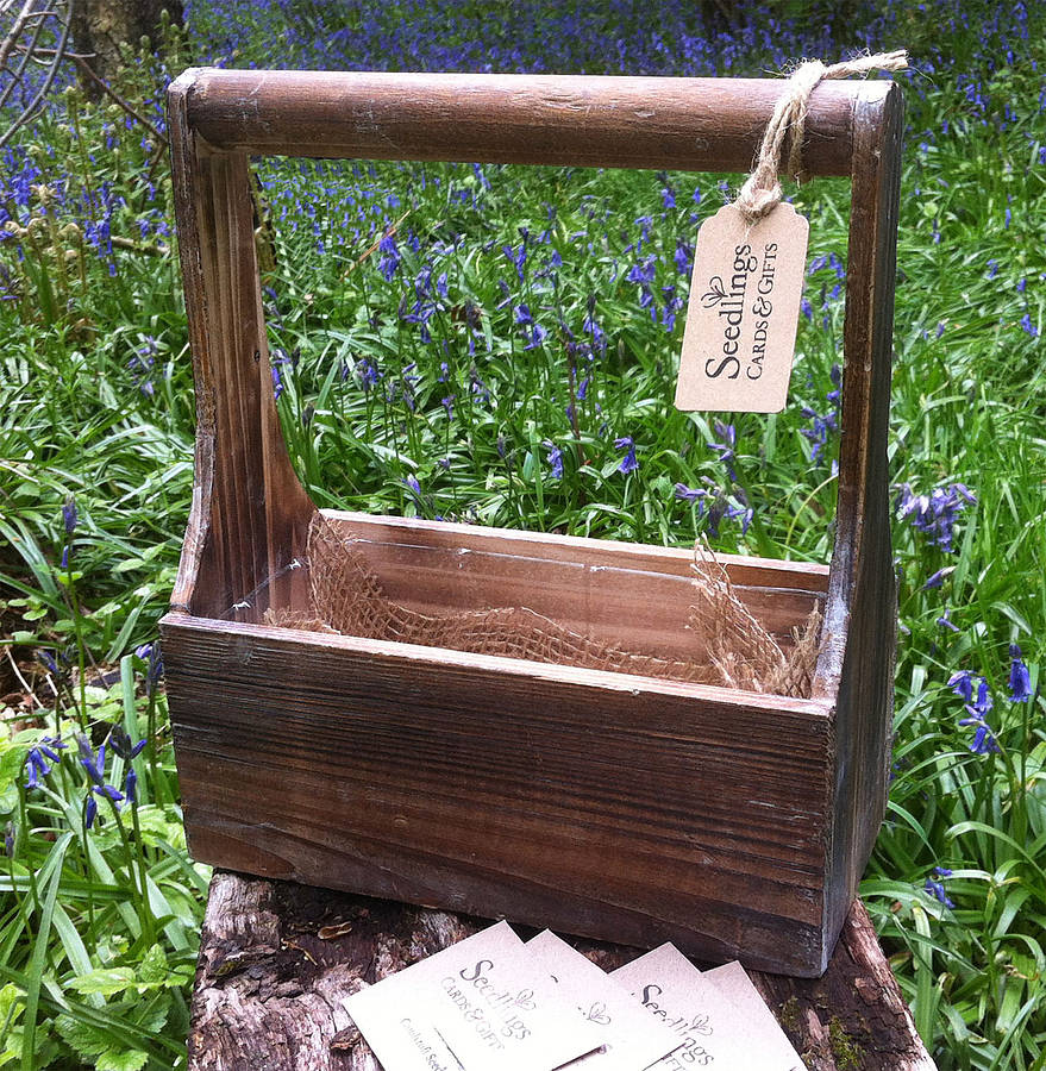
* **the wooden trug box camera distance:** 741 millimetres
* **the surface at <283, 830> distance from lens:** 800 millimetres
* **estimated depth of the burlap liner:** 893 millimetres
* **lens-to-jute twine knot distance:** 691 millimetres
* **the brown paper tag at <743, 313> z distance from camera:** 725 millimetres
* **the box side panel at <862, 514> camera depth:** 720 millimetres
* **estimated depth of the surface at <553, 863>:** 760 millimetres
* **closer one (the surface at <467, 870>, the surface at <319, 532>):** the surface at <467, 870>
